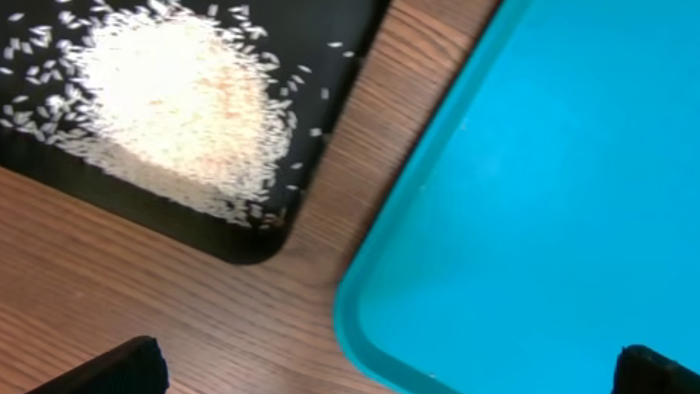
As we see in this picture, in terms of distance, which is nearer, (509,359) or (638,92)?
(638,92)

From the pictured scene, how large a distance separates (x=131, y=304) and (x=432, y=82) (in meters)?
0.236

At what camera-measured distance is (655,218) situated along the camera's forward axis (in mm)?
292

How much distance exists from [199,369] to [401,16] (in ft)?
0.851

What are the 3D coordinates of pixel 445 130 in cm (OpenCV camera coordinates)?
(5.9, -4.1, 28.8)

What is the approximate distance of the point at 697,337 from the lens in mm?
302

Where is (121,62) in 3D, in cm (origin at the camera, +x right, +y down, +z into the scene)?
(-13.5, -8.0, 29.2)

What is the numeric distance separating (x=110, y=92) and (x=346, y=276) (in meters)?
0.179

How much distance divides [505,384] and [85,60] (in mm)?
334

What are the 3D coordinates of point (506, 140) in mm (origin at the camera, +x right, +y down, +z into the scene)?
(99, -35, 290)

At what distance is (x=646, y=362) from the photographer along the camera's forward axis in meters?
0.080

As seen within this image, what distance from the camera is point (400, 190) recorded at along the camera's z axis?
287 mm

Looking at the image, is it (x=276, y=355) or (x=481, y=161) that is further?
(x=276, y=355)

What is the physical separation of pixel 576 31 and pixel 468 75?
7.4 cm

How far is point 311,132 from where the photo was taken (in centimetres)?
29.3

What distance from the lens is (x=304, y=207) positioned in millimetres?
302

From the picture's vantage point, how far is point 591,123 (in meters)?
0.286

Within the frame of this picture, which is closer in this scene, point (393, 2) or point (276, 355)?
point (393, 2)

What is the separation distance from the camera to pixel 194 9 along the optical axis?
28.7cm

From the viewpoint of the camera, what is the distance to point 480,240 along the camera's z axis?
0.299 m

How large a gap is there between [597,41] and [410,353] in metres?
0.231
